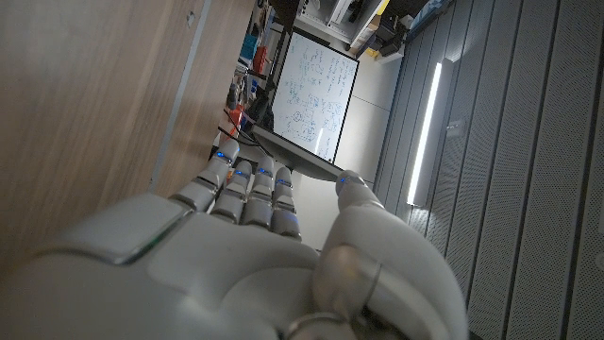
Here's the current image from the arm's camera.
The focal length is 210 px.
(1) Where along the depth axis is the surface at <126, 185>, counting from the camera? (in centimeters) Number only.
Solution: 21.7
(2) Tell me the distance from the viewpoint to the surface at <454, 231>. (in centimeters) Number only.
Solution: 148.9
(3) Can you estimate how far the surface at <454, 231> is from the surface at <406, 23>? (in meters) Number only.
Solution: 2.067
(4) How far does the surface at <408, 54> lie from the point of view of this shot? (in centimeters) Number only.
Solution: 269.3
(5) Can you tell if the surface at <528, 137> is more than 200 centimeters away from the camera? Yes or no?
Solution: no
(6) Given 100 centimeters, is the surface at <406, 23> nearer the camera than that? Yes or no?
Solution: no
